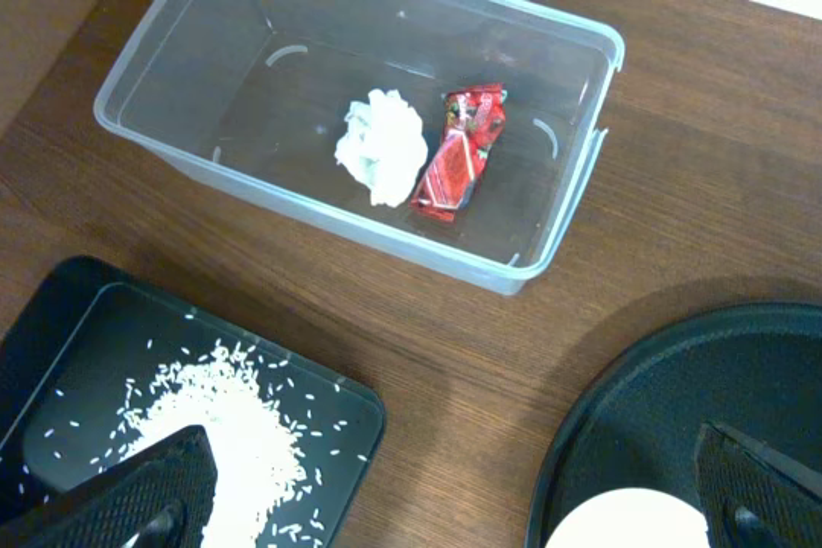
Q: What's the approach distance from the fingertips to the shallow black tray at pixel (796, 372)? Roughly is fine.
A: About 9 inches along the axis.
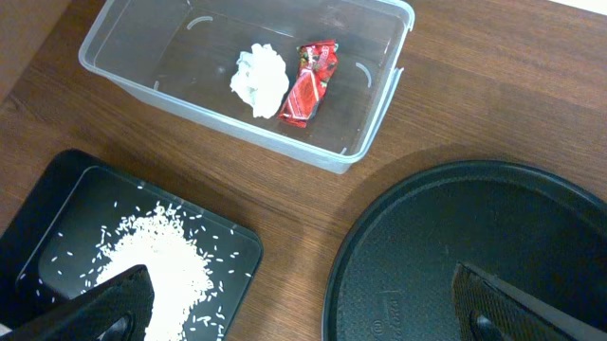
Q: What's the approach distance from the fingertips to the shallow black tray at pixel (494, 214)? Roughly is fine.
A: About 9 inches along the axis.
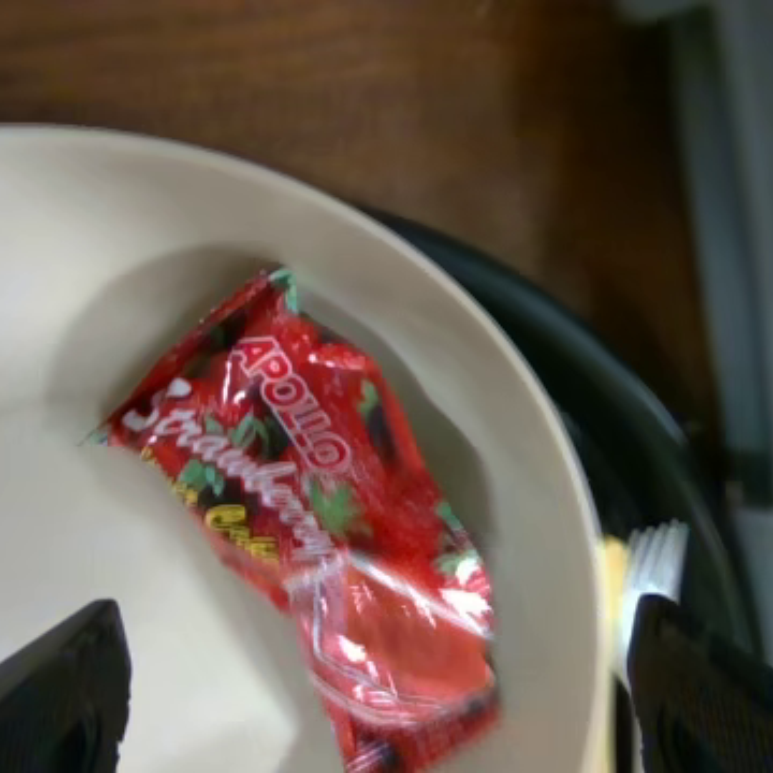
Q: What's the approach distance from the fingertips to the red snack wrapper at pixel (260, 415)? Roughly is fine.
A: About 2 inches along the axis.
